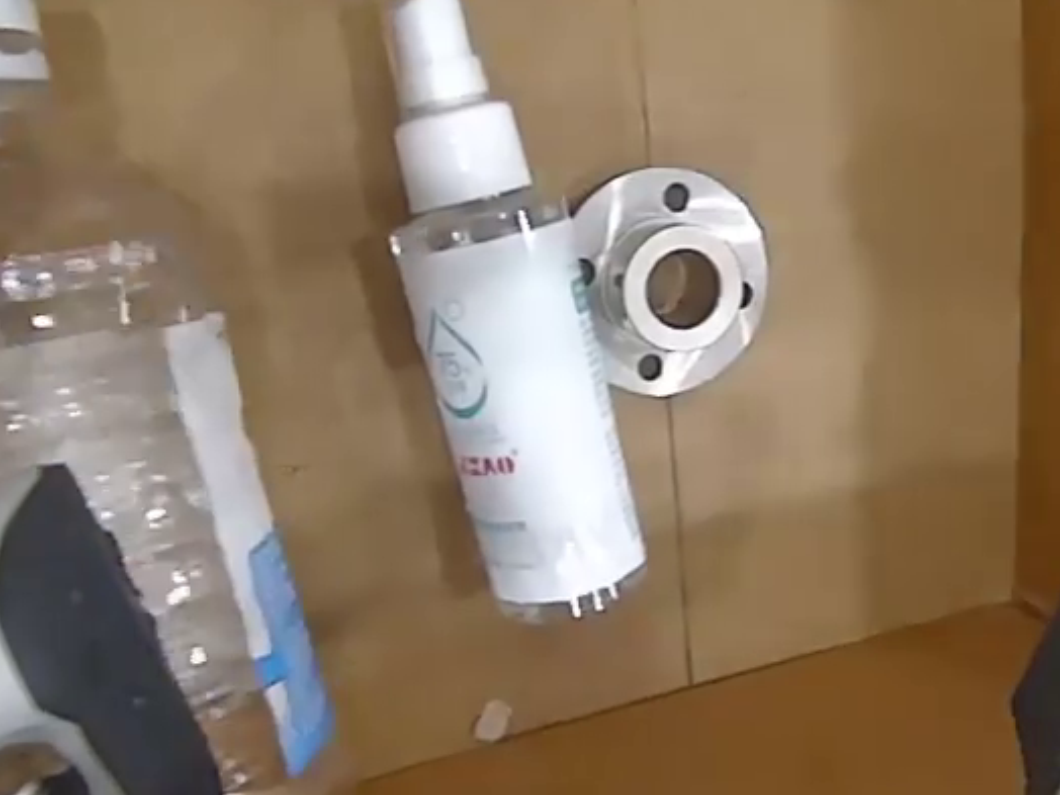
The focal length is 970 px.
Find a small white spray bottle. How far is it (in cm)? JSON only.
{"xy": [506, 357], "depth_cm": 20.6}
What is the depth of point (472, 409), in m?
0.211
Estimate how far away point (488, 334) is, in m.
0.204
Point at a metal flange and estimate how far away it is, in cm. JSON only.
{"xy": [674, 284], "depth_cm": 24.3}
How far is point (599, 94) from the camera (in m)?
0.233
